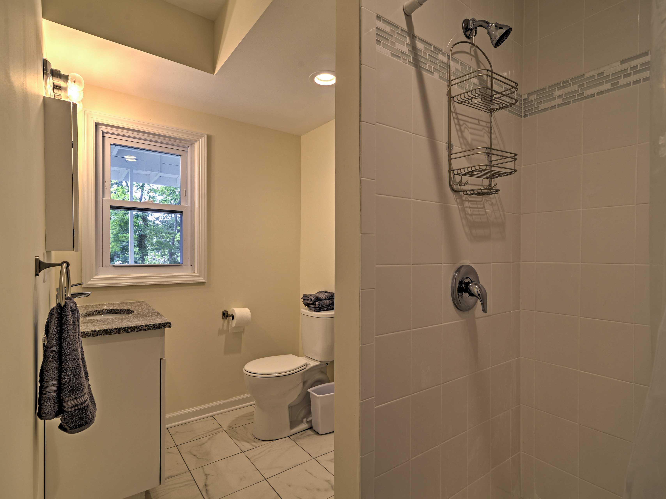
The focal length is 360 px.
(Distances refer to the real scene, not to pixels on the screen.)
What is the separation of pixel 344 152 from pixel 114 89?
2.08m

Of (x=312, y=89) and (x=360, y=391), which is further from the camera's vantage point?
(x=312, y=89)

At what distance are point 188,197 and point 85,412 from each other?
188 cm

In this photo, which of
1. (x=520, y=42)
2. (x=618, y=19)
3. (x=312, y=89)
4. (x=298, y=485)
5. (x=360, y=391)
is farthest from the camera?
(x=312, y=89)

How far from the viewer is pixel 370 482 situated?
3.36 feet

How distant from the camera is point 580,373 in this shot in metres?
1.41

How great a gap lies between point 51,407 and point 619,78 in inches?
84.1

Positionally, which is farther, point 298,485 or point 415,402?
point 298,485

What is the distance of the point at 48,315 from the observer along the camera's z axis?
3.57 ft

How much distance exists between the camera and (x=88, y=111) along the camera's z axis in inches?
87.7

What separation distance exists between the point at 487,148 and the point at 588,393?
1.01 m

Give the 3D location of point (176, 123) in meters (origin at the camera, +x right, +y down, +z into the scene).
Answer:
(-1.13, -0.91, 2.58)

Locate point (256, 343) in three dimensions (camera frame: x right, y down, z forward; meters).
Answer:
(-0.63, 0.77, 2.95)

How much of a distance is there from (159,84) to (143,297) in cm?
140

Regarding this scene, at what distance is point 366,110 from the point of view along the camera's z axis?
101 centimetres

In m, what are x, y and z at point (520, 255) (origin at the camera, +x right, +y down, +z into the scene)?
(0.81, 0.03, 1.58)

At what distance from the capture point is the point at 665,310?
2.44 feet

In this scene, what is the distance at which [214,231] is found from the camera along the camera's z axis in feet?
9.04

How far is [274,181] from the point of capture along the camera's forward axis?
10.0ft

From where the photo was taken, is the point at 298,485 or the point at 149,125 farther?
the point at 149,125

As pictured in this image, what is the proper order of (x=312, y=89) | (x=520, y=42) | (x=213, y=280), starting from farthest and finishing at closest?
(x=213, y=280)
(x=312, y=89)
(x=520, y=42)

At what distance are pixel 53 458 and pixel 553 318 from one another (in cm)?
211

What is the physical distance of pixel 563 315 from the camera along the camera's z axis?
4.77 ft
